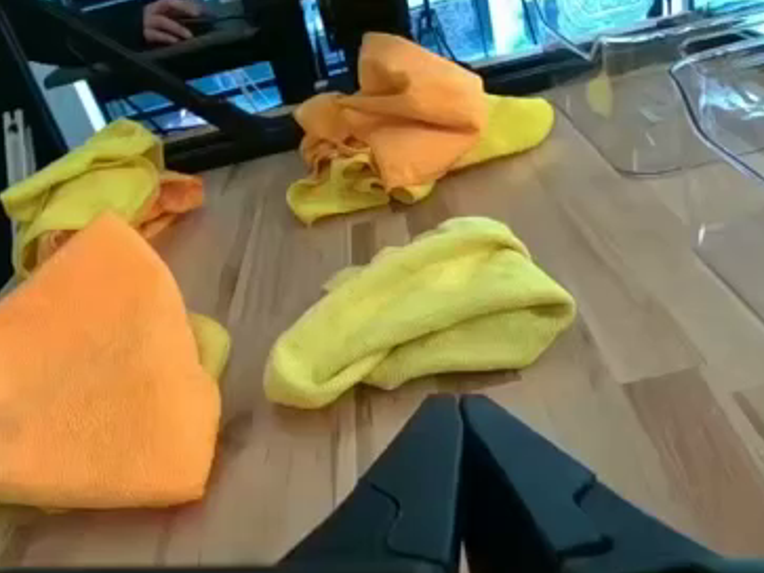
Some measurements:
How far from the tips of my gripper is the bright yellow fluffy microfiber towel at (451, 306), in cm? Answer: 24.2
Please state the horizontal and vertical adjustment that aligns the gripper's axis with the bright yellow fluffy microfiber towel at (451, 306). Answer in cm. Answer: 1.6 to the right, 6.7 down
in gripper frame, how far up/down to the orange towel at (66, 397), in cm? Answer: 10.8 down
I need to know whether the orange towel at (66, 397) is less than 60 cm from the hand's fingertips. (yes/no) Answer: yes
